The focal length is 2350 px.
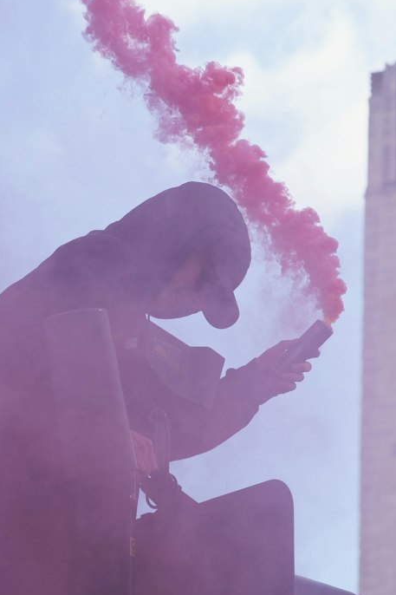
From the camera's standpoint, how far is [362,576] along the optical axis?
40.0m

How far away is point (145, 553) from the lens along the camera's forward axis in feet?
22.0

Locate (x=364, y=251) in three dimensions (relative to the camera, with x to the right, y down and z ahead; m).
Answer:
(2.89, -0.79, 40.73)

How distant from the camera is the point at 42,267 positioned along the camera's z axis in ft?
24.0

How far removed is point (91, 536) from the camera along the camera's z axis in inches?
260

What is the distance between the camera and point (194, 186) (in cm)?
786

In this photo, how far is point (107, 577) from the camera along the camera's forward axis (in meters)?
6.57

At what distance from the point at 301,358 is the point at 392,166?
33.2 m

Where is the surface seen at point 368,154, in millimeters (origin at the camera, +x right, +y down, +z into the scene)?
(3027, -2526, 41524)

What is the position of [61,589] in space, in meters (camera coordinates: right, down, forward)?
(-0.40, 0.85, 6.86)

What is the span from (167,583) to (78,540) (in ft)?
0.94

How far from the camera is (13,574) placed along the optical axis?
7049 mm

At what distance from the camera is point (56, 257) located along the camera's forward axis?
289 inches

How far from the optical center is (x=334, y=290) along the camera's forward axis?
867cm
